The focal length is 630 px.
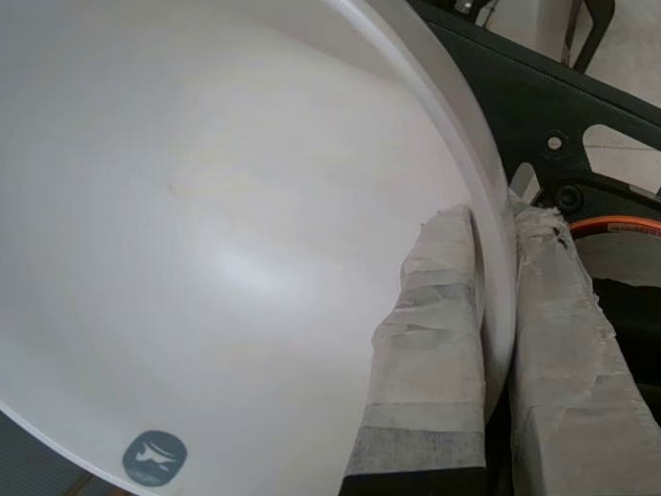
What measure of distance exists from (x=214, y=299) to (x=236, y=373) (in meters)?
0.024

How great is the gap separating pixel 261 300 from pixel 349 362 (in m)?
0.034

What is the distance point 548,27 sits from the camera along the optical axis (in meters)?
0.749

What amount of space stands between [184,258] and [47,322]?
0.134ft

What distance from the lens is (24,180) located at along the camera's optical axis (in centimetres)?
18.5

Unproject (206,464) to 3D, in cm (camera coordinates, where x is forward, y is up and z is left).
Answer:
(19.6, -6.4, 3.6)

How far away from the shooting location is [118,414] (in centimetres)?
19.9

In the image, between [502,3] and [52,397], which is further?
[502,3]

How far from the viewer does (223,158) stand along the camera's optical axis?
7.41 inches

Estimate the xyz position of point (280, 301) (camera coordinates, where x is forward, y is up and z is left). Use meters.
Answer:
(0.203, -0.017, 0.015)

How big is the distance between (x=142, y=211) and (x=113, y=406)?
0.058 meters

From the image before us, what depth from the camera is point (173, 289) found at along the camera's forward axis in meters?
0.204

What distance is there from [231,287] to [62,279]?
47 mm

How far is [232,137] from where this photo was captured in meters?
0.183

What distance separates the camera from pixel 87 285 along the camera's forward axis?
199mm

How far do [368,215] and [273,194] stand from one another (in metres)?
0.030

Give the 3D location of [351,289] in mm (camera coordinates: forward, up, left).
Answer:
(193, -13, -7)

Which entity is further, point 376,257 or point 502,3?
point 502,3

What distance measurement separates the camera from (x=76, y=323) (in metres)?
0.199

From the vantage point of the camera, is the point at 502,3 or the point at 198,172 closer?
the point at 198,172

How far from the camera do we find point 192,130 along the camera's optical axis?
18.4 cm
